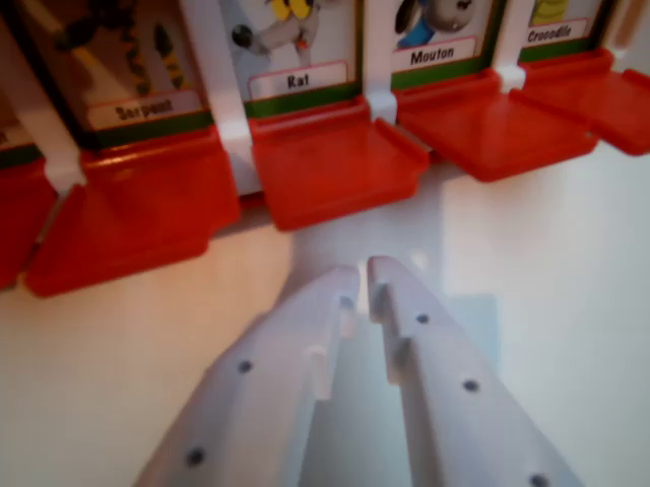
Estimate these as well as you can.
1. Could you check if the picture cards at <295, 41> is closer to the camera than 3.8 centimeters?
no
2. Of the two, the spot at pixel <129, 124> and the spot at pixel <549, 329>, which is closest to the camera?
the spot at pixel <129, 124>
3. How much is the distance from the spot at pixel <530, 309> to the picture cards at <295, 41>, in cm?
9.6 centimeters
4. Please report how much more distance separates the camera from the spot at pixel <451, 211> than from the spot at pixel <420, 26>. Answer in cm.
2.8 centimeters
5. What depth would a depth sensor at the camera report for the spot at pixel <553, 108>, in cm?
7.0 centimeters
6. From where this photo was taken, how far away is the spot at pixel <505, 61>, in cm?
8.0 centimeters
